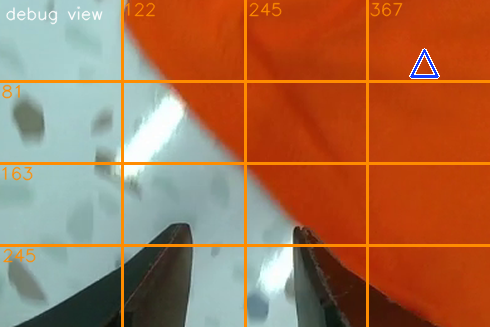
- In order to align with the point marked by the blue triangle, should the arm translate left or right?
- Confirmed: right.
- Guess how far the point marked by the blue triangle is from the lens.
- The camera is 8.1 inches from the point marked by the blue triangle.
